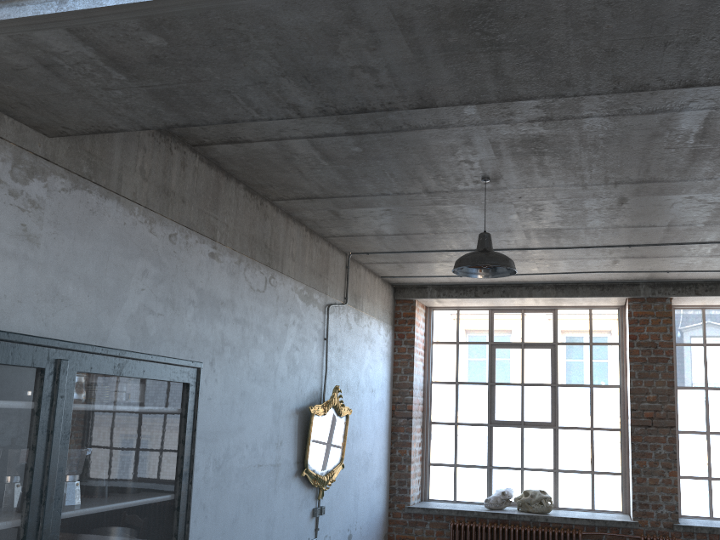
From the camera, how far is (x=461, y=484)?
10903 millimetres

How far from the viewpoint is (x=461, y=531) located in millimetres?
10021

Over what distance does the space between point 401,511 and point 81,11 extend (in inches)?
346

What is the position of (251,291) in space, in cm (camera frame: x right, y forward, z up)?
(-92, 639, -18)

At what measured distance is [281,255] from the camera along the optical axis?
7024 millimetres

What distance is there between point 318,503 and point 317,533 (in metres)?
0.30

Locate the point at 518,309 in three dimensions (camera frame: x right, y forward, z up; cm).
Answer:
(236, 1112, -58)

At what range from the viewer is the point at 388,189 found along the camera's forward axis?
6311 millimetres

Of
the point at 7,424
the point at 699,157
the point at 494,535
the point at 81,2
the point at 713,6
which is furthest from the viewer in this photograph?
the point at 494,535

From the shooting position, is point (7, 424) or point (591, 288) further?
point (591, 288)

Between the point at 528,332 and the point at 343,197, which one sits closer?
the point at 343,197

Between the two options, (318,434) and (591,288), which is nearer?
(318,434)

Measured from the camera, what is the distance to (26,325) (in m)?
3.90

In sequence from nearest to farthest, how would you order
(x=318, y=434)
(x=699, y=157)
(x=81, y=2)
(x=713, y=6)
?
1. (x=713, y=6)
2. (x=81, y=2)
3. (x=699, y=157)
4. (x=318, y=434)

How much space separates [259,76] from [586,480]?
8861 millimetres

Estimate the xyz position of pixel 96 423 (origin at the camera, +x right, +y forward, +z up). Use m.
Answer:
(-1.22, 3.51, -0.71)

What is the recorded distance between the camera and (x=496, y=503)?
33.2 feet

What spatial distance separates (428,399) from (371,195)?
17.9 feet

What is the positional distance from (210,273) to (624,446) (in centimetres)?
703

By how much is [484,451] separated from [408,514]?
4.87ft

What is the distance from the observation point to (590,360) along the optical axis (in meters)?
10.7

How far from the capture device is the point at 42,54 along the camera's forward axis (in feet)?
10.3

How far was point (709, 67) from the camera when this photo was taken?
2.95m
